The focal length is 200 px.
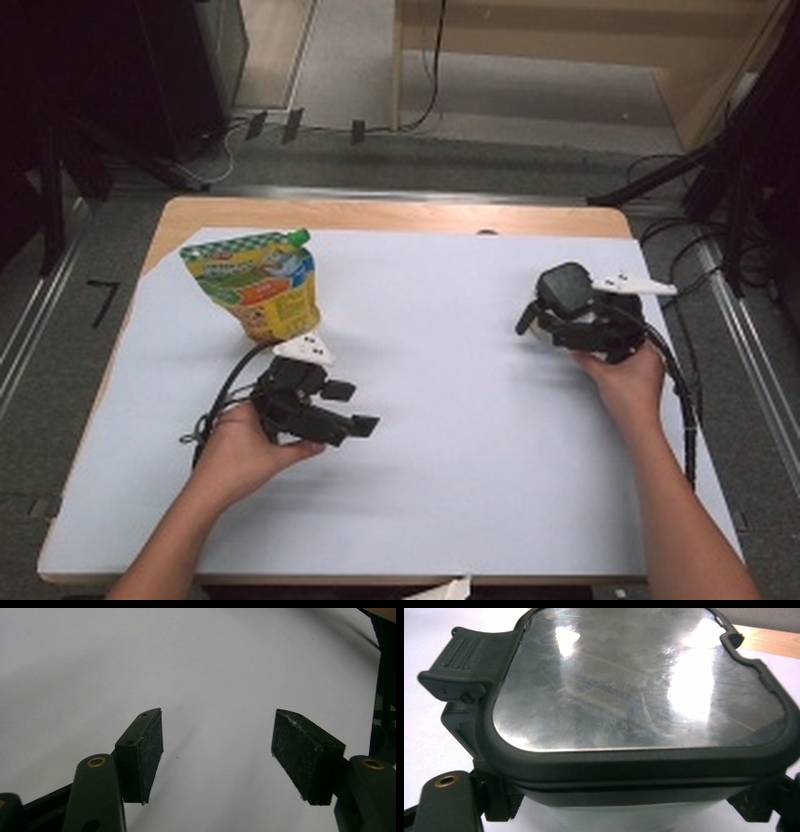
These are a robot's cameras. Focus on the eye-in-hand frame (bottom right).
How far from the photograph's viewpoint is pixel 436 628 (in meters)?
0.281

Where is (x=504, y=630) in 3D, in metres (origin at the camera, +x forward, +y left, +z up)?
(0.262, 0.126, 0.116)

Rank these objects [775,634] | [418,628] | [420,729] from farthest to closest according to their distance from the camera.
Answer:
1. [418,628]
2. [775,634]
3. [420,729]

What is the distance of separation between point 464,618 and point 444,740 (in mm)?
224

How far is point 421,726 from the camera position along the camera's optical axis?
169 mm

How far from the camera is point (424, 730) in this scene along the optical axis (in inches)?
6.56

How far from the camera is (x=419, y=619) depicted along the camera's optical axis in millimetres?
301

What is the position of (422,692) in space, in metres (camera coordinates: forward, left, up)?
(0.197, 0.175, 0.027)

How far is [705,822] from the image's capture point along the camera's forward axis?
110mm

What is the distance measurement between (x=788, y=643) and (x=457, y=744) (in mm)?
313

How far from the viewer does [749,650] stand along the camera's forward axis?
196 millimetres

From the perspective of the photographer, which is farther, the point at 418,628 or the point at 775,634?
the point at 418,628

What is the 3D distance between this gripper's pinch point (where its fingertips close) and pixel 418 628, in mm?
344

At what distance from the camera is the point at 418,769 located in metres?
0.145

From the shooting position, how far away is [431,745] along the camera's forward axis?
15.7 cm

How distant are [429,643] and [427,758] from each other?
185 mm

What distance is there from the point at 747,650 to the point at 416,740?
0.304 metres

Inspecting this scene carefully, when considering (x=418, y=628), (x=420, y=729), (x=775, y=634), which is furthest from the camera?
(x=418, y=628)

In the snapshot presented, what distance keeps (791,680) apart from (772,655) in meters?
0.034

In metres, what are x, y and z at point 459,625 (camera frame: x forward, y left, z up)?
(0.282, 0.199, 0.132)

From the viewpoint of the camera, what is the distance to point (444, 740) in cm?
15.8

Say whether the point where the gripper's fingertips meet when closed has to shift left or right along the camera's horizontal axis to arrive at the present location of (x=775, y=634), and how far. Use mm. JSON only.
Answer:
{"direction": "right", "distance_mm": 171}

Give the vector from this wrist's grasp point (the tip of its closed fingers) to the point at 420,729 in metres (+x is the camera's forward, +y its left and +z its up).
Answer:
(0.055, 0.159, -0.002)

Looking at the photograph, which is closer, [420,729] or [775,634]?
[420,729]

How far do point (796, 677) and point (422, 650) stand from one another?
392 mm
